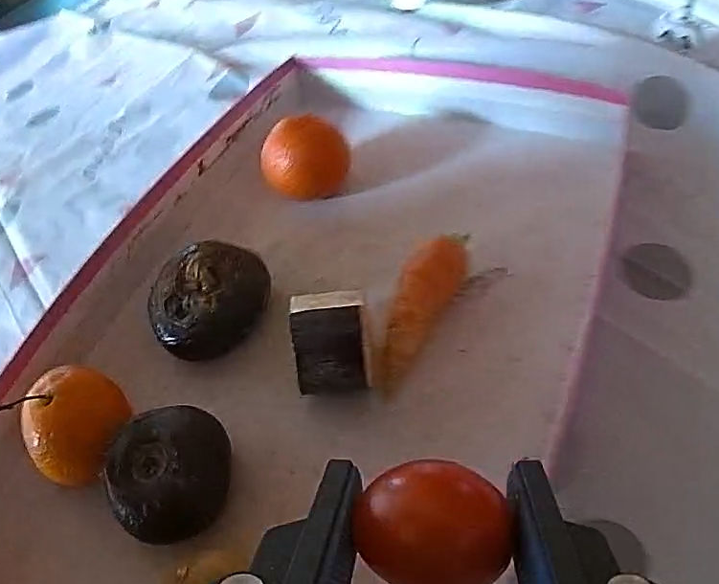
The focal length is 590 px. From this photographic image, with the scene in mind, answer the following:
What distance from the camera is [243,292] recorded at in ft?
0.69

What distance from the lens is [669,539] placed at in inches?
5.79

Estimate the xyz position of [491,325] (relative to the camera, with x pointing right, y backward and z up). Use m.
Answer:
(0.047, -0.205, -0.012)

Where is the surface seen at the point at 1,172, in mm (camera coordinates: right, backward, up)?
(-262, -366, 88)

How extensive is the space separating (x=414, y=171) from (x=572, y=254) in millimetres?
86

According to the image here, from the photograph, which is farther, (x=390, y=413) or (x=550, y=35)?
(x=550, y=35)

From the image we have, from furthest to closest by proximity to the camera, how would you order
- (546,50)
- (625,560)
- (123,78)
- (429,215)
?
(123,78)
(546,50)
(429,215)
(625,560)

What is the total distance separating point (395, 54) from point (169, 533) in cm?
29.1

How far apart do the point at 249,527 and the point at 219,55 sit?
0.35 meters

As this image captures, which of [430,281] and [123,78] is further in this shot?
[123,78]

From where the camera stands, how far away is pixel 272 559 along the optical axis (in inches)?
3.33

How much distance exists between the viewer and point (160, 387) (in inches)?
8.32

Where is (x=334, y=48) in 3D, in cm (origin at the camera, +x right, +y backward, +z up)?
(-1.9, -36.4, 15.9)

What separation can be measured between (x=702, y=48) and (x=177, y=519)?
0.41 m

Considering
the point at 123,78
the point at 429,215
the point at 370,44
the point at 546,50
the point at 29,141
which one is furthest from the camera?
the point at 123,78

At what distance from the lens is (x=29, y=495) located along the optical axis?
0.619ft

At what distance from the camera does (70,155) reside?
0.36m

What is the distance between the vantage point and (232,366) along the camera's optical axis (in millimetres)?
212

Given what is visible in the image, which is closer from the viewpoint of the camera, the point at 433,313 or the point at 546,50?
the point at 433,313

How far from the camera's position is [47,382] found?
17.9 cm

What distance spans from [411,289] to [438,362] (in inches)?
1.04

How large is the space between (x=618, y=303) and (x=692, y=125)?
0.13 meters

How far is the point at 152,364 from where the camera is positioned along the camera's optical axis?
219 mm
